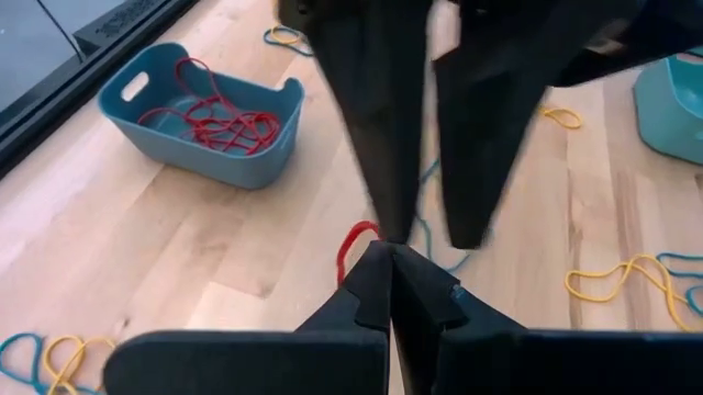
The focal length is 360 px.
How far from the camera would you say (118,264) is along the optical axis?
273mm

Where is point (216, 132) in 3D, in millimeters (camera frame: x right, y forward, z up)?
(-134, 345, 67)

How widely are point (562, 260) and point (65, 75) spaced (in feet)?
1.656

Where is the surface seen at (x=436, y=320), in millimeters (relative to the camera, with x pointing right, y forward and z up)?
(14, 62, -21)

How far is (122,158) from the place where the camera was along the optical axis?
32.4cm

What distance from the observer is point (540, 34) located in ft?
0.307

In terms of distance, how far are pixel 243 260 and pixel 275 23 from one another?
0.327 meters

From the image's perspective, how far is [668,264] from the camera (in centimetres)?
32.4

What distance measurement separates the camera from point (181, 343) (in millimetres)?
35

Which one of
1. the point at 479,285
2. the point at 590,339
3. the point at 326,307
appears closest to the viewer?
the point at 590,339

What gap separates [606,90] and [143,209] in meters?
0.549

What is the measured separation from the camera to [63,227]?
284 millimetres

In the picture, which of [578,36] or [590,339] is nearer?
[590,339]

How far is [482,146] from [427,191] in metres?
0.238

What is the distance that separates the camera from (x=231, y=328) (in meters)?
0.257

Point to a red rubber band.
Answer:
[349, 244]

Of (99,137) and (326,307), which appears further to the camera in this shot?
(99,137)

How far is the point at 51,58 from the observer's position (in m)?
1.562
